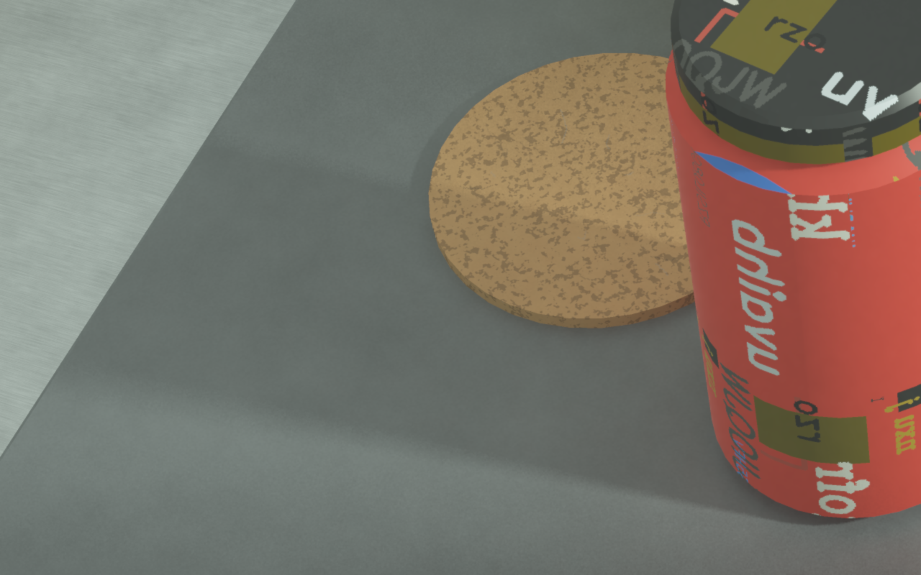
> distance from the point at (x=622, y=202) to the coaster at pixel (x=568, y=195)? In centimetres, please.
Approx. 1.5 cm.
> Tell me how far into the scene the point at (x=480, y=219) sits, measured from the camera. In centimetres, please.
Approx. 85.6 cm.
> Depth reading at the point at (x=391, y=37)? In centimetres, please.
Approx. 90.8 cm.
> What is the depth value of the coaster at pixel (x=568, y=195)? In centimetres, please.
Approx. 85.6 cm.
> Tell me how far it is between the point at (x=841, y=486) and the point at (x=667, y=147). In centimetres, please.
Approx. 13.3 cm.
